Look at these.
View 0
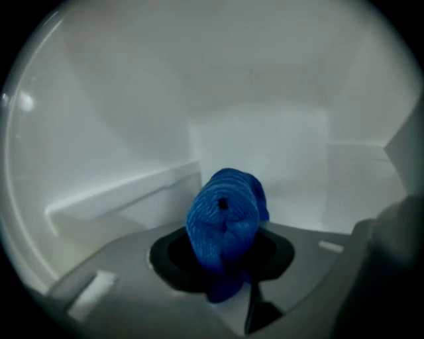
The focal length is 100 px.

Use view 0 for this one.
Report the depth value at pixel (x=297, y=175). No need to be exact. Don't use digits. twelve centimetres
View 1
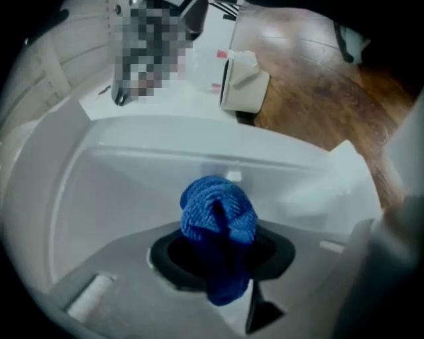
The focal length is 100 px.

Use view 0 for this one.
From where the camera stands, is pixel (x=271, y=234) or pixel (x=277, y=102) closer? pixel (x=271, y=234)
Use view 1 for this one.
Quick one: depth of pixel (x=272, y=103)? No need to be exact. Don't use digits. thirty-five centimetres
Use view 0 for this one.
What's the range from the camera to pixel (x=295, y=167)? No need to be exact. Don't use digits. twelve centimetres
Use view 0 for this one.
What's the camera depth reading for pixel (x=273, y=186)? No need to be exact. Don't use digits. thirteen centimetres
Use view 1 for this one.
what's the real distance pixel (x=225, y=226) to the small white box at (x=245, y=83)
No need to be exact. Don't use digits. fifty-three centimetres
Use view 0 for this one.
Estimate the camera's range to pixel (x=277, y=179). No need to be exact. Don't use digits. thirteen centimetres
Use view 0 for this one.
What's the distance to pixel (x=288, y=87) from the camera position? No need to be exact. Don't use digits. ten centimetres
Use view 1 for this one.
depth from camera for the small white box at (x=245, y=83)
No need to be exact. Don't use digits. thirty-six centimetres
